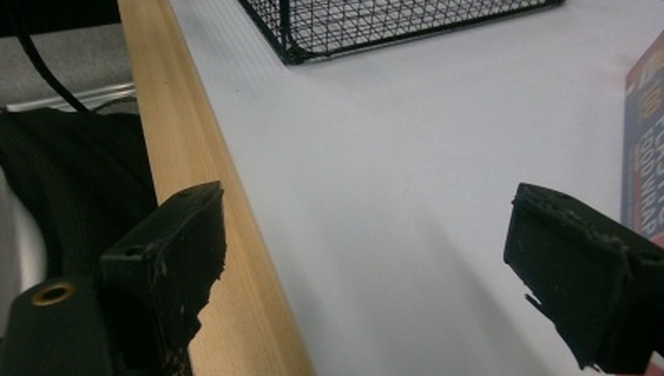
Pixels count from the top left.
(1) depth from camera for the box @ 656,169
A) 11 centimetres
B) 20 centimetres
C) 34 centimetres
D) 7 centimetres
Solution: B
(2) Camera-to-spot at 564,370 range?
A) 8 centimetres
B) 16 centimetres
Solution: B
(3) Taking the spot at 82,176 as the closer one, how much farther is the spot at 542,64?
A) 11 centimetres
B) 5 centimetres
Solution: B
(4) Estimate how far from the lens the spot at 515,331 is.
A) 25 centimetres
B) 17 centimetres
Solution: B
(5) From the camera, how far is the spot at 214,156?
A) 14 centimetres
B) 25 centimetres
C) 8 centimetres
D) 44 centimetres
Solution: B
(6) Guess how far the spot at 537,119 is from the lens.
A) 14 centimetres
B) 49 centimetres
C) 26 centimetres
Solution: C
(7) I'd like the distance from the camera to the spot at 429,117.
A) 13 centimetres
B) 7 centimetres
C) 26 centimetres
Solution: C
